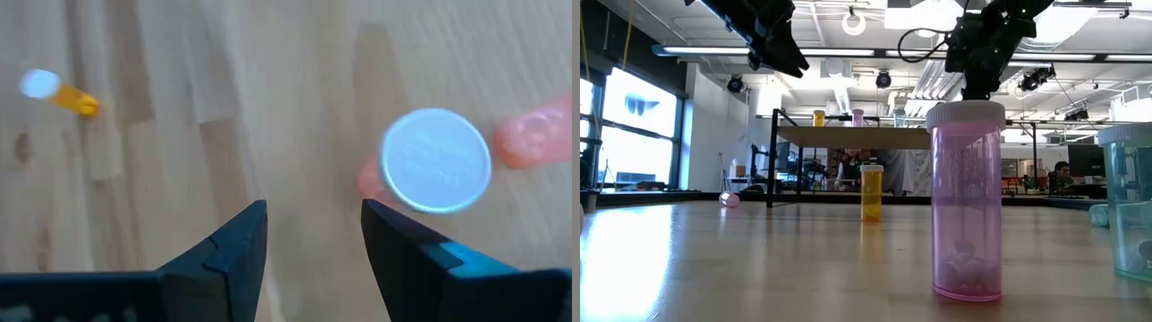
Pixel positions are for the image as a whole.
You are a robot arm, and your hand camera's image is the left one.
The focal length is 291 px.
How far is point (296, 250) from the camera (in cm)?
13.1
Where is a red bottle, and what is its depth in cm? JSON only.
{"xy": [436, 161], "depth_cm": 7.2}
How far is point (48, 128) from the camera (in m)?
0.31
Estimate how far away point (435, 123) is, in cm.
7.4
